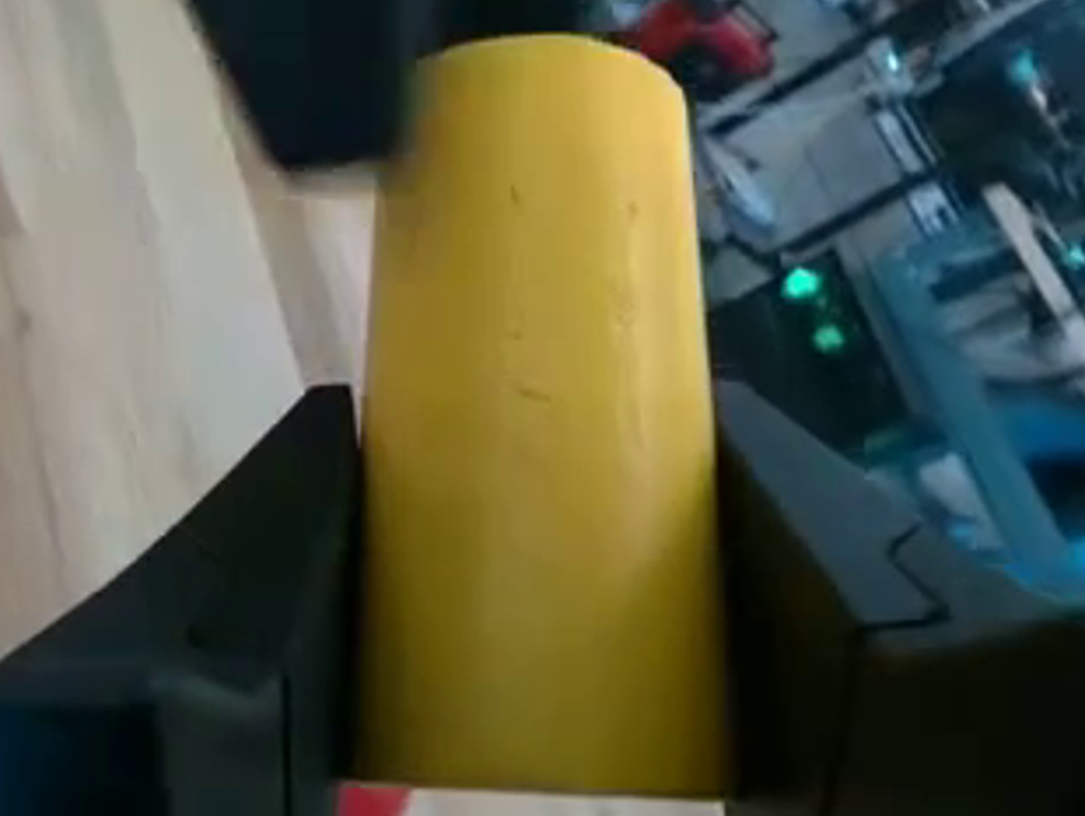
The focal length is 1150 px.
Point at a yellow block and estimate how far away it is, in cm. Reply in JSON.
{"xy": [544, 632], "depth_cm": 7.8}
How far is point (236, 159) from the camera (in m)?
0.38
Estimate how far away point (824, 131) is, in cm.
346.2
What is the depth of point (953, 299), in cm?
289.8
